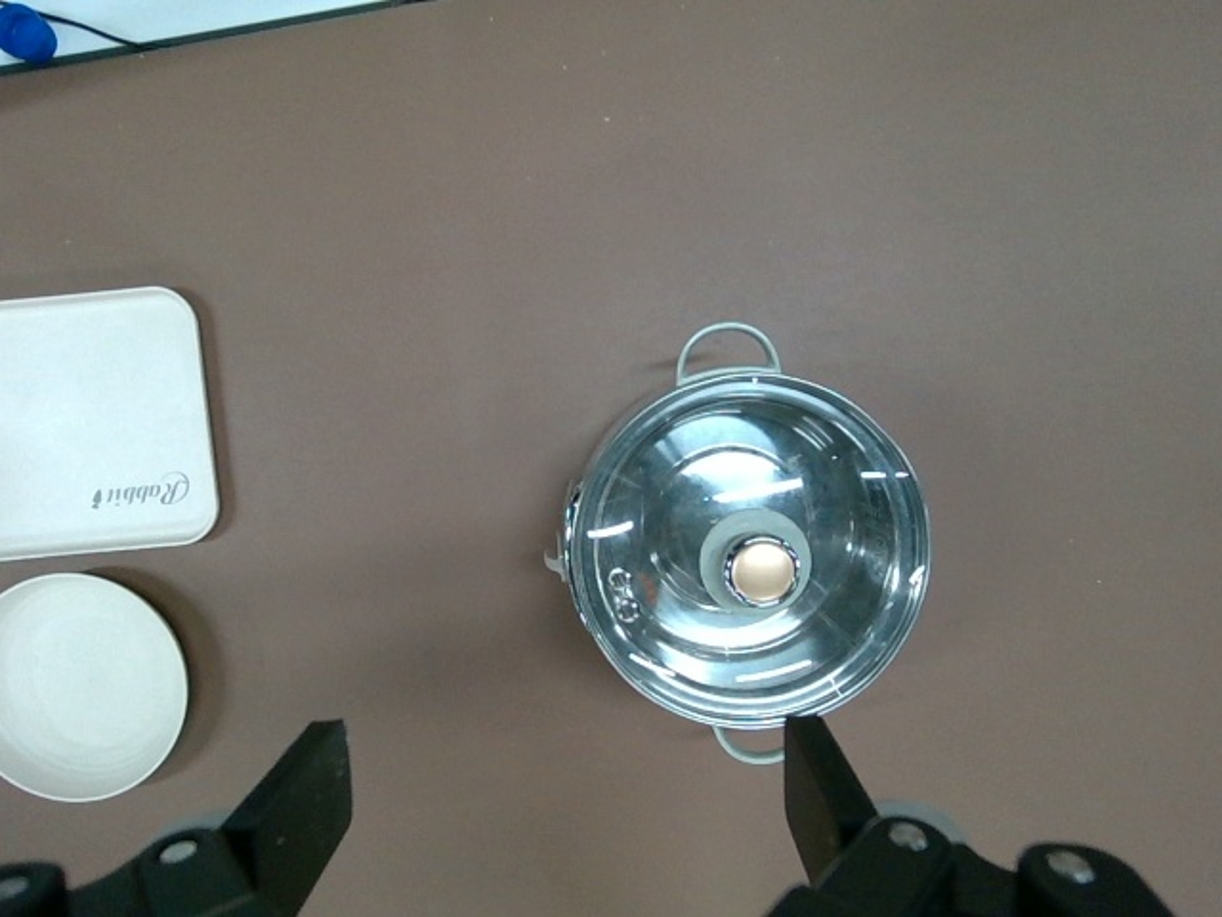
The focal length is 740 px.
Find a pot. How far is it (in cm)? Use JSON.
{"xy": [764, 562], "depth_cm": 44.5}
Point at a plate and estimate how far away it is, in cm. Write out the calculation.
Position in the image: (86, 684)
Edge pixels: (94, 575), (94, 799)
Apparent size = 799 - 575 = 224 px
Actual size ≈ 19.8 cm
Depth = focal length · actual size / apparent size = 740 · 19.8 / 224 = 65.4 cm
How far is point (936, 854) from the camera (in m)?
0.099
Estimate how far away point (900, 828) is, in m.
0.104
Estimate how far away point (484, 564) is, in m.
0.635
